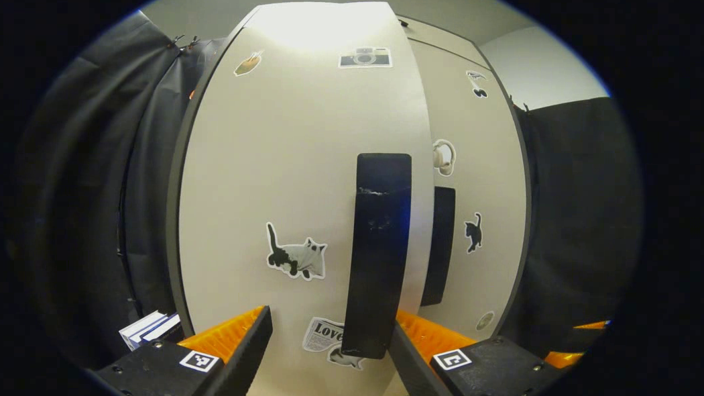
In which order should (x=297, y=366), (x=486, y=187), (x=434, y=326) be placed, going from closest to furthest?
(x=434, y=326), (x=297, y=366), (x=486, y=187)

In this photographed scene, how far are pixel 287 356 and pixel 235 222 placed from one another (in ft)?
0.486

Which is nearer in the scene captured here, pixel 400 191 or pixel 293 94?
pixel 400 191

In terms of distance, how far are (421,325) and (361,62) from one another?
0.241 meters

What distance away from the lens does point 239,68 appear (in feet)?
0.610

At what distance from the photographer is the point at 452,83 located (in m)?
0.278

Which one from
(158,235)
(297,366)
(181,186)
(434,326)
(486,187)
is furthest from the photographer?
(158,235)

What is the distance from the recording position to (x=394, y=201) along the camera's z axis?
0.121m

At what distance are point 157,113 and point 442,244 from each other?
830 millimetres

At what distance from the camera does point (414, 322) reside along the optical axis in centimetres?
11.2

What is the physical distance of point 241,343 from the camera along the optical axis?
0.077m

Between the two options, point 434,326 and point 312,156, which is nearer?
point 434,326

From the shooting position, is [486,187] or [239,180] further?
[486,187]

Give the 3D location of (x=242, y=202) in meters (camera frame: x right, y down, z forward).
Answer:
(-0.090, 0.003, 0.160)

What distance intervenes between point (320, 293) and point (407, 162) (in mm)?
118

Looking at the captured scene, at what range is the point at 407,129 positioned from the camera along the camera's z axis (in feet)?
0.483

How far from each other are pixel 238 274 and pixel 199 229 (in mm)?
65

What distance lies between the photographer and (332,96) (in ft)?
0.527

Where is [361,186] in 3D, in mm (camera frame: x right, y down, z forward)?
(5, -7, 124)

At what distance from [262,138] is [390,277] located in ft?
0.511

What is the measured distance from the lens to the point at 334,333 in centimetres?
13.4

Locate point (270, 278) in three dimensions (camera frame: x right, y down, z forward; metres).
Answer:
(-0.063, 0.072, 0.148)

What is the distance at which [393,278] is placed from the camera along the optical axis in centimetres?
11.5
